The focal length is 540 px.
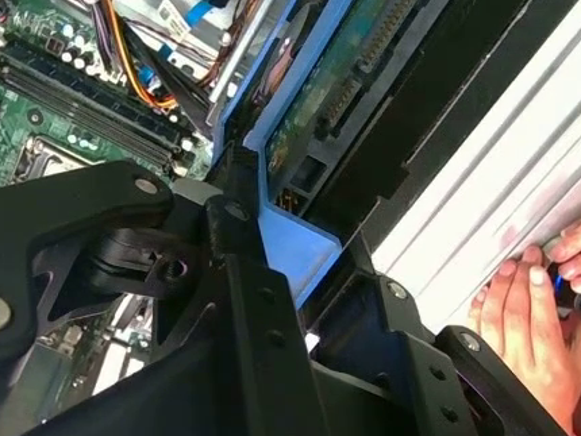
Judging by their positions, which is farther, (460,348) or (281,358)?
(460,348)

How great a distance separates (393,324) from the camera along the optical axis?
0.116m

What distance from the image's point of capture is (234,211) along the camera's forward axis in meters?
0.122

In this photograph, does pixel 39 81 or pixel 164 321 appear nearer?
pixel 164 321

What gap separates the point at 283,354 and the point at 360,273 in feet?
0.201

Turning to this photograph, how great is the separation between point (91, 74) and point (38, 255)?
0.315 meters

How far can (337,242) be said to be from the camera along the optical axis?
0.144 metres

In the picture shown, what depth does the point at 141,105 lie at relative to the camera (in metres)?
0.383

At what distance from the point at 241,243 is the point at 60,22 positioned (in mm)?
315

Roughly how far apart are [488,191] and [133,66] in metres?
0.300

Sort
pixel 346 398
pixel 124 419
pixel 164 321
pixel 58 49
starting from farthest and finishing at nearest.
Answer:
1. pixel 58 49
2. pixel 164 321
3. pixel 346 398
4. pixel 124 419

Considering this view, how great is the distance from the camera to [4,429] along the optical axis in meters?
0.066

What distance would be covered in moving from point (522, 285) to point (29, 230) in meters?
0.453

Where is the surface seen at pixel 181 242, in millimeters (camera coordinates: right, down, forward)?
(-24, 5, 115)

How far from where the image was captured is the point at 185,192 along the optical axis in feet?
0.410

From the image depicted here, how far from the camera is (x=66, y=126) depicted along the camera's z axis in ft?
1.274

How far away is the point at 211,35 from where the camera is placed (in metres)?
0.328

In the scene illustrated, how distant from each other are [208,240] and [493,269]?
0.433 meters

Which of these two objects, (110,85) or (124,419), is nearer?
(124,419)

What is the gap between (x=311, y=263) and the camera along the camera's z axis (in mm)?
142

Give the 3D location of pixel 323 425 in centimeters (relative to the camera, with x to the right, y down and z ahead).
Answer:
(0.4, 2.8, 7.2)

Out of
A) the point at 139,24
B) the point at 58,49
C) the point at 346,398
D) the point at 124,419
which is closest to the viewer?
the point at 124,419

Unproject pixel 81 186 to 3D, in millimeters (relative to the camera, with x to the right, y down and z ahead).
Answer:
(-40, -6, 99)
